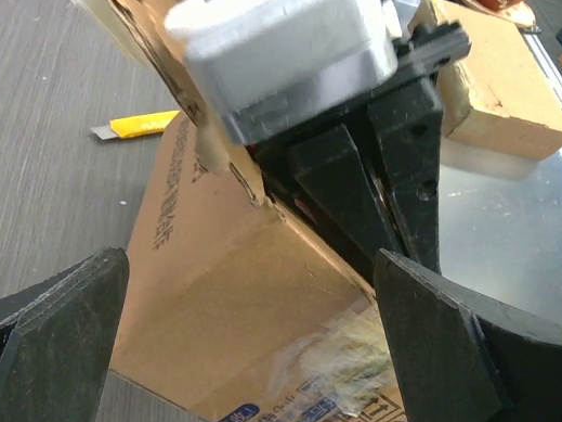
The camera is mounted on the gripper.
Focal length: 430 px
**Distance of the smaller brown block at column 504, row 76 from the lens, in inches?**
about 25.1 in

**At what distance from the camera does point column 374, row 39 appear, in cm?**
about 8.5 cm

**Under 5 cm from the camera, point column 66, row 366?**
no

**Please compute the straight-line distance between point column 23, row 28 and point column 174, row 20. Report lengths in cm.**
about 48.9 cm

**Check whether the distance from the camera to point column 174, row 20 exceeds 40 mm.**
yes

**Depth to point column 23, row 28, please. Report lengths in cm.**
about 46.1 cm

